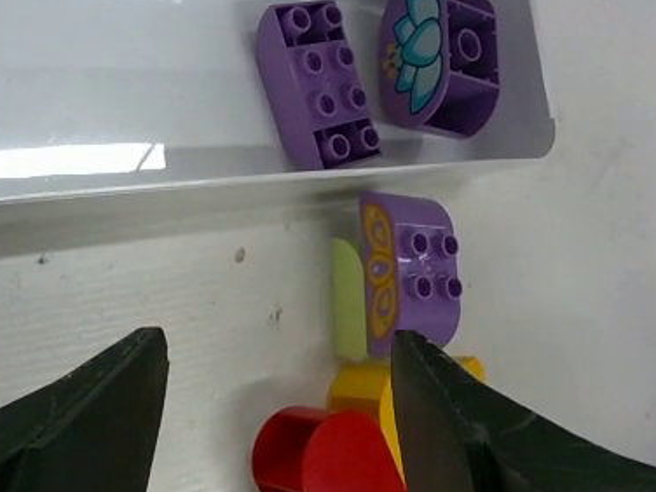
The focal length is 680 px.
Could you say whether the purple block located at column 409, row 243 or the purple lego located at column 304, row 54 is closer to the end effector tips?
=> The purple block is the closer one.
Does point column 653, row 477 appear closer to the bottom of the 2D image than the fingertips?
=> Yes.
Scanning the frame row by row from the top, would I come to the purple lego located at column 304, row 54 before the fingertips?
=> Yes.
